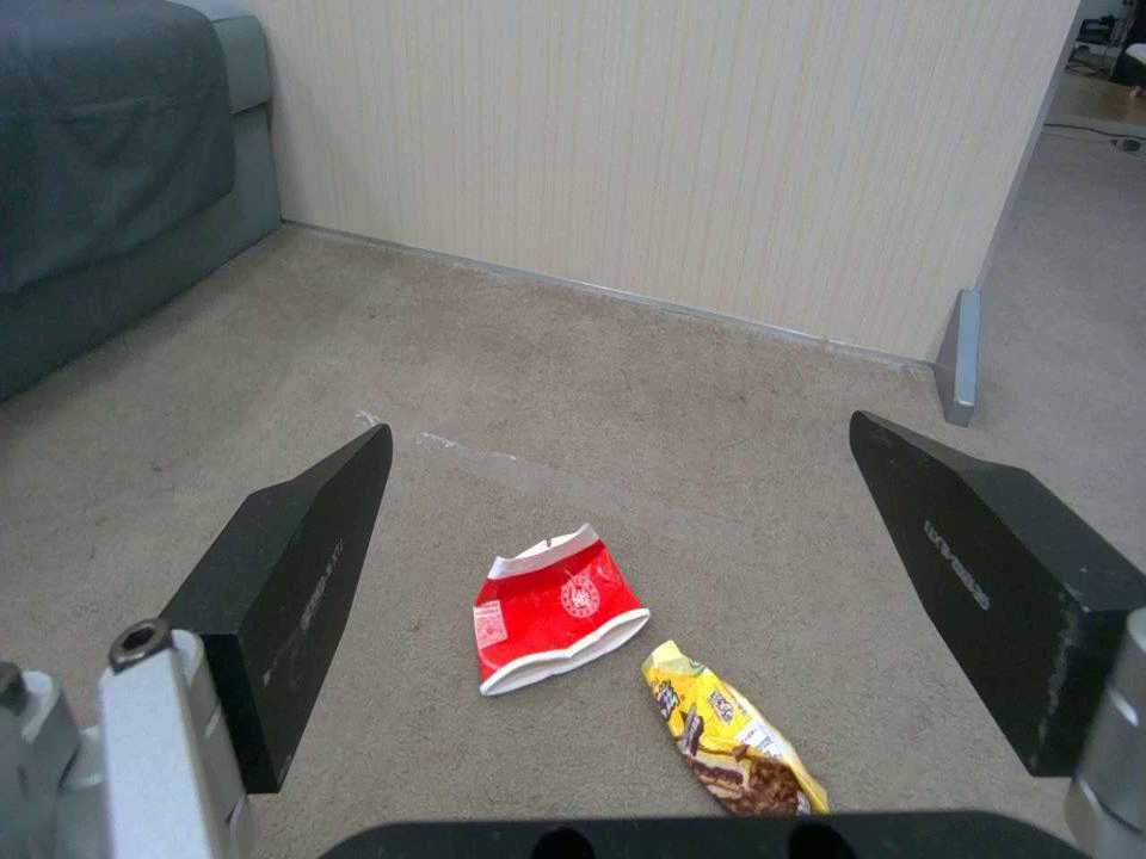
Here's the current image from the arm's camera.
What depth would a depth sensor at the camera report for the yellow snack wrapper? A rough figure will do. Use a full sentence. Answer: From where the picture was taken, the yellow snack wrapper is about 0.48 m away.
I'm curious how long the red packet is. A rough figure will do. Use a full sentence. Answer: The span of the red packet along its longest direction is 0.15 m.
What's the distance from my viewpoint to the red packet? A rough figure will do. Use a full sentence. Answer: The red packet lies at roughly 0.57 m from the camera.
